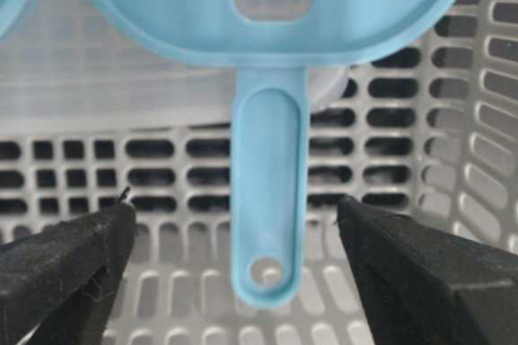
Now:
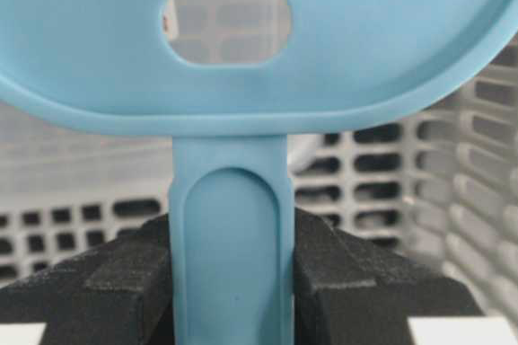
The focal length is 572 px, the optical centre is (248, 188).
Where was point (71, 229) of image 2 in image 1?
[83, 166]
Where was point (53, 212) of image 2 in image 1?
[66, 146]
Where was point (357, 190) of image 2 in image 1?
[370, 145]
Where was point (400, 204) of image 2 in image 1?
[411, 161]
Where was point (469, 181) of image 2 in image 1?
[479, 138]
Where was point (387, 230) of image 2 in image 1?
[396, 187]
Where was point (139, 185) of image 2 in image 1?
[163, 115]
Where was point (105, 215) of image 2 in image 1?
[118, 153]
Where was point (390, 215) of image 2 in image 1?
[400, 172]
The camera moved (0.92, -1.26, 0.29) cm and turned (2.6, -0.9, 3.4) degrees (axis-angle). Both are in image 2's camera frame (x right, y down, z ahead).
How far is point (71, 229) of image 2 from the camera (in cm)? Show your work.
Match in image 1: (83, 166)
Lens distortion: small
Corrected for the turn = (83, 166) rotated by (-2.6, 0.9, -3.4) degrees = (92, 202)
Shift in y = 202 - 229 = -27 px
Pixels from centre = 202 - 188 = 14 px
Depth = (focal length · move down - pixels from centre · move ahead) / shift = (572 · (-1.26) - 14 · 0.29) / (-27) = (-720.72 - 4.06) / (-27) = -724.78 / (-27) = 26.8 cm
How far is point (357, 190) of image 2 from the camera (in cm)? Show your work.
Match in image 1: (370, 145)
Lens distortion: small
Corrected for the turn = (370, 145) rotated by (-2.6, 0.9, -3.4) degrees = (377, 163)
Shift in y = 163 - 190 = -27 px
Pixels from centre = 163 - 188 = -25 px
Depth = (focal length · move down - pixels from centre · move ahead) / shift = (572 · (-1.26) - (-25) · 0.29) / (-27) = (-720.72 - (-7.25)) / (-27) = -713.47 / (-27) = 26.4 cm
